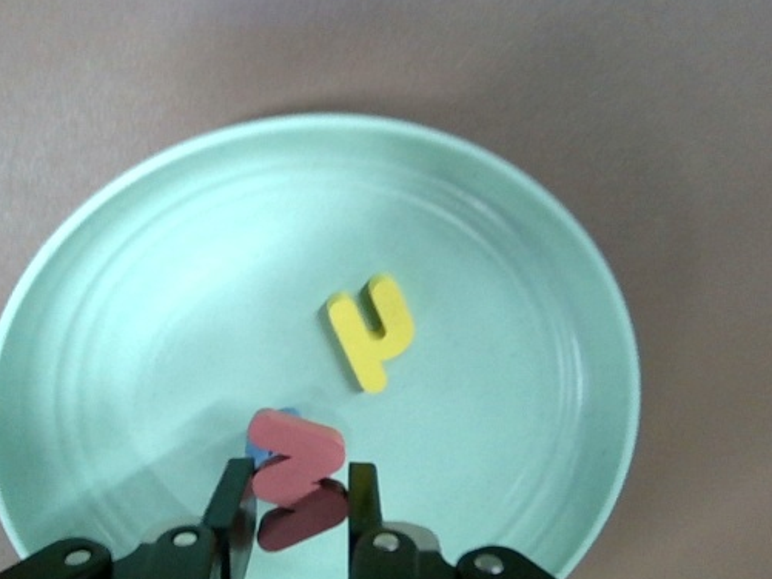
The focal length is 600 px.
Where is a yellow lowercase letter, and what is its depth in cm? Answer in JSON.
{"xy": [370, 338], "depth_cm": 18.9}
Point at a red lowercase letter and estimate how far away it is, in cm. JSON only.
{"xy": [298, 467], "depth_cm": 14.7}
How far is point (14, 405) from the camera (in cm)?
17.5
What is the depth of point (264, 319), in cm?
19.2
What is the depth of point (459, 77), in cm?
17.9
